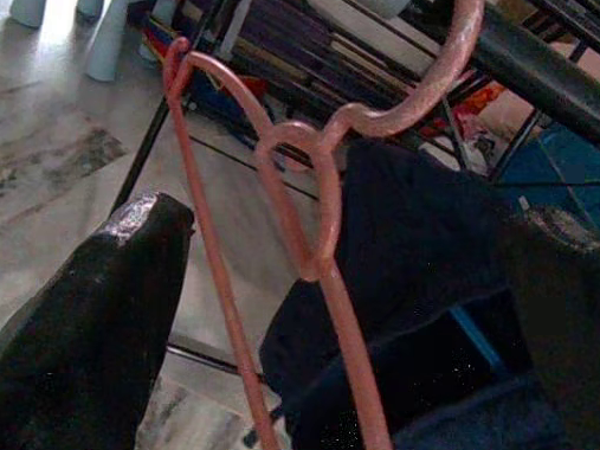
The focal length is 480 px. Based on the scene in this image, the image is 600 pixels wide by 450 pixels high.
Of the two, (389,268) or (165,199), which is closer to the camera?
(165,199)

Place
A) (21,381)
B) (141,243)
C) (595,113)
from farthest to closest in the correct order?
1. (595,113)
2. (141,243)
3. (21,381)

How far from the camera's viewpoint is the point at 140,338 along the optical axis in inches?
3.00

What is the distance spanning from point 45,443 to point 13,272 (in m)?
0.92

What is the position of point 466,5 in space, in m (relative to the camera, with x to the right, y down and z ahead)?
(0.046, -0.061, 0.129)

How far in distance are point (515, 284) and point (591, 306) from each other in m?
0.02

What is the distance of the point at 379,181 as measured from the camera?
1.075 feet

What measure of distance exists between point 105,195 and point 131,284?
104.6cm

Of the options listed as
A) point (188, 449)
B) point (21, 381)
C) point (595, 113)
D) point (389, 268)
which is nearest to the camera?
point (21, 381)

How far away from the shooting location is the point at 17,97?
42.25 inches

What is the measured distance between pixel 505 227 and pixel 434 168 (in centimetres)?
21.4

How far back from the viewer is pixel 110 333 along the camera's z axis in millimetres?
67

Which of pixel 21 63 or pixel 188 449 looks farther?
pixel 21 63

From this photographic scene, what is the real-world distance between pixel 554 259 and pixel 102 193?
1.07m

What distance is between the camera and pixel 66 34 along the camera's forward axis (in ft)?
4.22

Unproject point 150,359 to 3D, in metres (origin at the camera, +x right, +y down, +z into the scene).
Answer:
(-0.025, 0.023, 0.083)

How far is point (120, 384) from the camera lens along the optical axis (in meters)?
0.07

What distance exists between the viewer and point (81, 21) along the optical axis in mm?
1353

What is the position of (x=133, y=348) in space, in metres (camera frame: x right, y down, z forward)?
(-0.025, 0.019, 0.074)

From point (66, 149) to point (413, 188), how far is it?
3.159ft

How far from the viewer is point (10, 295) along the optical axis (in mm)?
820

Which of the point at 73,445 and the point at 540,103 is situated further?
the point at 540,103

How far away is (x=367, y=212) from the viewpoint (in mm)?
336
